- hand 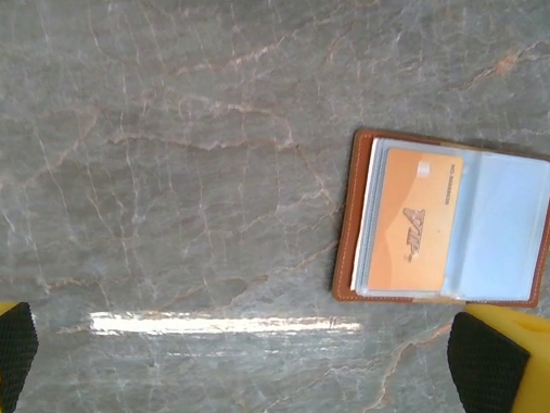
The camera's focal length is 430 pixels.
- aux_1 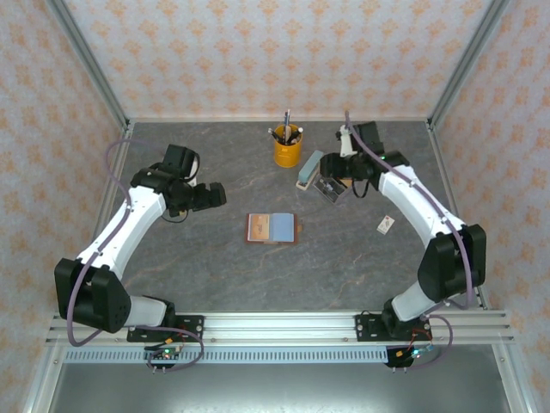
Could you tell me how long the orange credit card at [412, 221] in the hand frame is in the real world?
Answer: 8.5 centimeters.
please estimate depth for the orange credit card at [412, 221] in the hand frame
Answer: 25.9 centimeters.
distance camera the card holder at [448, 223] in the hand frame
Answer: 26.6 centimeters.
